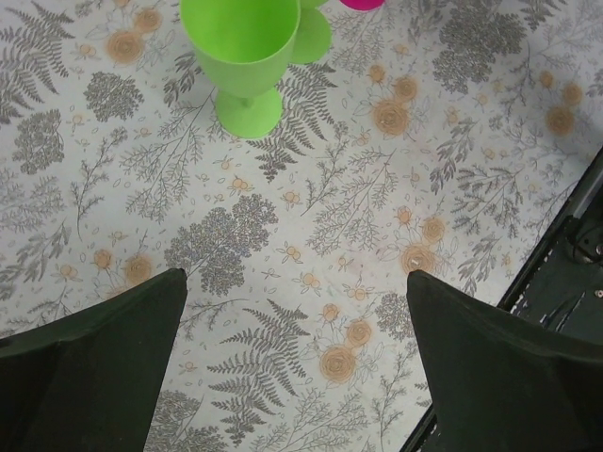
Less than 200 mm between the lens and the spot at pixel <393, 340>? nope
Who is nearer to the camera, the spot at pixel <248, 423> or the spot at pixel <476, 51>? The spot at pixel <248, 423> is in front.
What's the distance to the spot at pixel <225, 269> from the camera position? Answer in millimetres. That's 402 mm.
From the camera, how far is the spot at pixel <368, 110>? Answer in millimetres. Looks like 434 mm.
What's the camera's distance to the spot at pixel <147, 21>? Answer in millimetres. Close to 416 mm.
